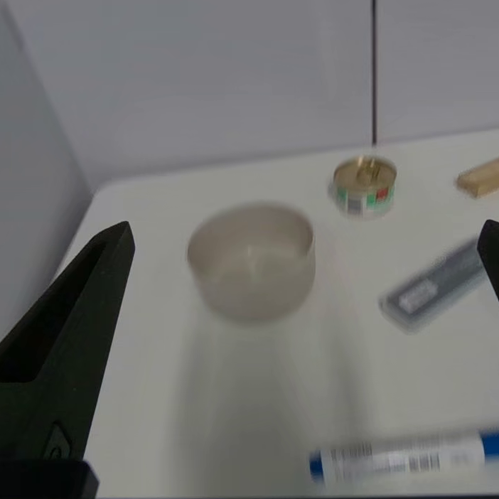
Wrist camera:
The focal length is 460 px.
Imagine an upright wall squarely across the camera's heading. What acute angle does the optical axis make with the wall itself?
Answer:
About 51°
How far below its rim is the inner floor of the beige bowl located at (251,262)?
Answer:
About 5.3 cm
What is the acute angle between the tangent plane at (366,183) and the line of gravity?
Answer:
About 87°
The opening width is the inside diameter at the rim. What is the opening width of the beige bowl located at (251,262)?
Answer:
About 10.4 cm
